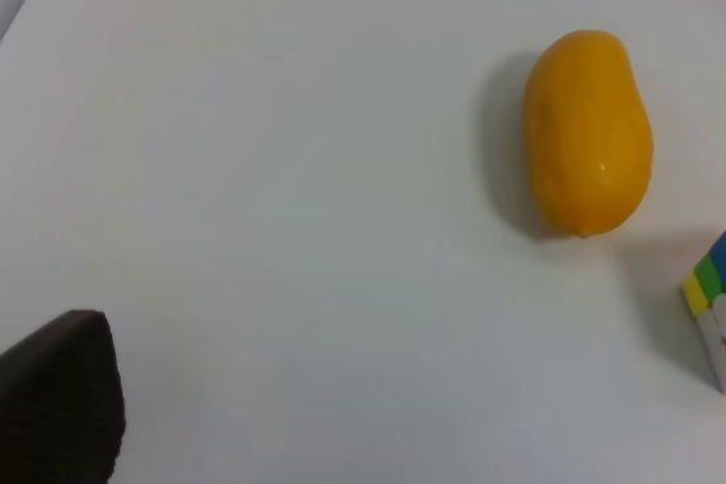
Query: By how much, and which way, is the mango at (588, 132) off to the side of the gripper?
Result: 51 mm to the right
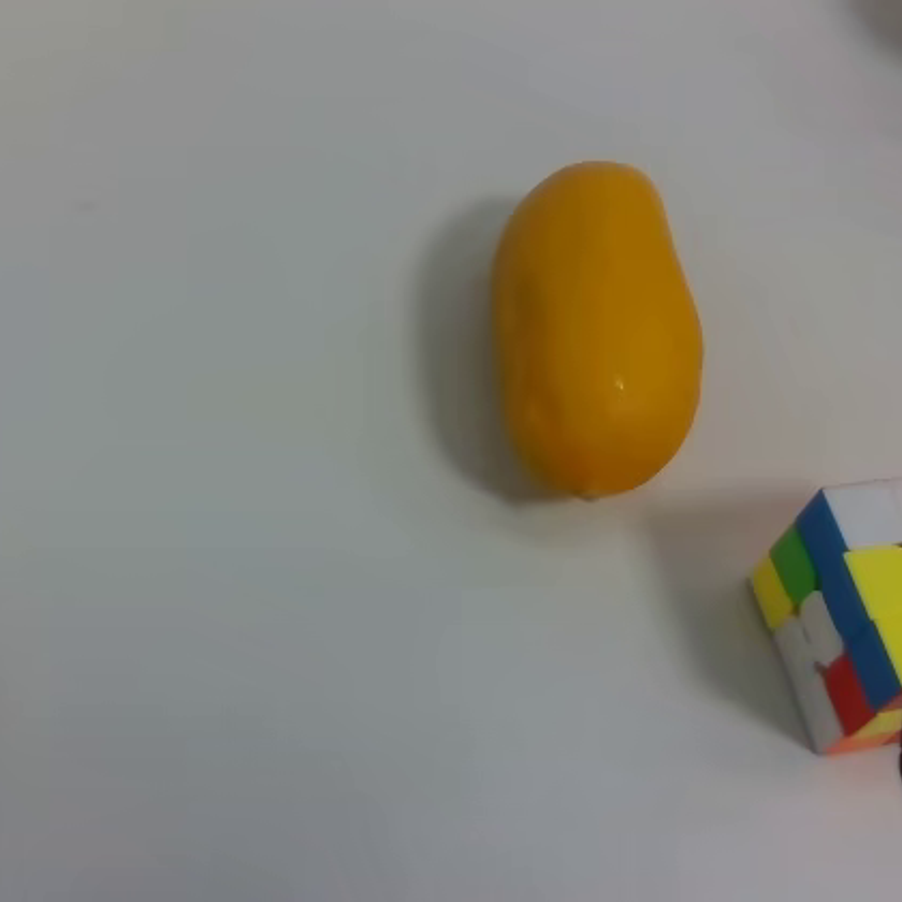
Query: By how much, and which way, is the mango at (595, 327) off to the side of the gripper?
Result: 55 mm to the right
